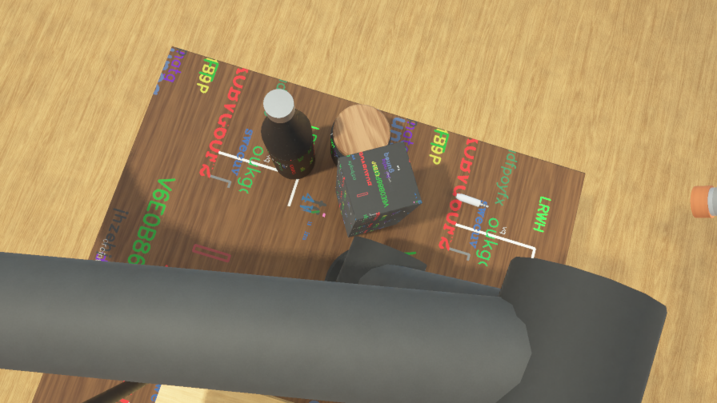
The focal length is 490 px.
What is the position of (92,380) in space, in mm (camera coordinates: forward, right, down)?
(650, -354, 238)

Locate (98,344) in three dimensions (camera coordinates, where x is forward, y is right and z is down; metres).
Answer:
(0.267, -0.142, 0.078)

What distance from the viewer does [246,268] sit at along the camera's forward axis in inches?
26.96

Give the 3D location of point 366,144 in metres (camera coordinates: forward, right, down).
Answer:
(0.624, 0.011, -0.073)

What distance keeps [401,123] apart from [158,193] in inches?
14.39

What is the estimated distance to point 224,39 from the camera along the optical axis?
1.634 m

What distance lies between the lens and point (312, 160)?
66.9 cm

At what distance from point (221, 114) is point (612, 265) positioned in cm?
139.1

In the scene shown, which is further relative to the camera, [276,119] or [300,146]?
[300,146]

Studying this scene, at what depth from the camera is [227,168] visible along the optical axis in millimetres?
705

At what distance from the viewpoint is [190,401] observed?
0.642 m

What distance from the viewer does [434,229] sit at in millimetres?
709

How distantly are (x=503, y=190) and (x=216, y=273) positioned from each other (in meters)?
0.526

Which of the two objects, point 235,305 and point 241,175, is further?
point 241,175

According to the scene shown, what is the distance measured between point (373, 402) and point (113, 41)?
1690mm

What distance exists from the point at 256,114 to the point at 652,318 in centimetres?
58.5

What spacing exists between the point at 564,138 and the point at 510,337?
1542 mm

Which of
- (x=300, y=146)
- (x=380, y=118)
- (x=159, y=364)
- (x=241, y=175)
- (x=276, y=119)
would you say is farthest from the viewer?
(x=241, y=175)

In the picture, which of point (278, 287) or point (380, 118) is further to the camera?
point (380, 118)

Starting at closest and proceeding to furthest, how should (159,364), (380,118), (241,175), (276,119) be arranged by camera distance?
(159,364), (276,119), (380,118), (241,175)

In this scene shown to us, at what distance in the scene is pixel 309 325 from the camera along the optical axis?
0.875ft

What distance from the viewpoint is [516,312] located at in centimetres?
27.7

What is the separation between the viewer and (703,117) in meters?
1.693
